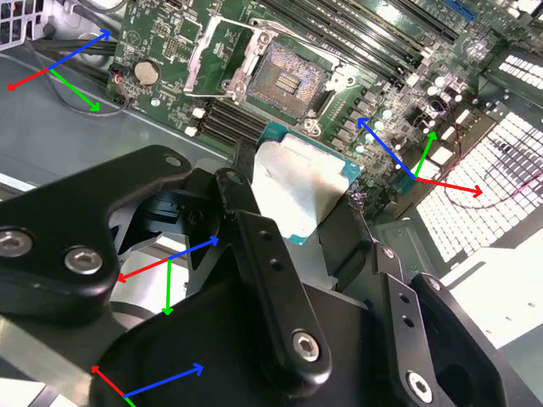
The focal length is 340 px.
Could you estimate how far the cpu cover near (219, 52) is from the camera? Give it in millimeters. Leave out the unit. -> 284
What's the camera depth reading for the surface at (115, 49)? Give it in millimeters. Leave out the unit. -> 295
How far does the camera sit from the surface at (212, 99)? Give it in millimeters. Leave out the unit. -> 306
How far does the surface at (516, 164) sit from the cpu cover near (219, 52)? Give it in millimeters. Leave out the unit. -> 249
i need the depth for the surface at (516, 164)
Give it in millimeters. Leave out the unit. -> 245
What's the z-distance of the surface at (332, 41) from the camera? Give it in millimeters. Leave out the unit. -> 274
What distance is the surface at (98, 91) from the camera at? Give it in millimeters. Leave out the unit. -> 307
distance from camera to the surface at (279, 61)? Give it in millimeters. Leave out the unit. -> 284
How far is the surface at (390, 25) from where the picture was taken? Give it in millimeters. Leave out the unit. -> 267
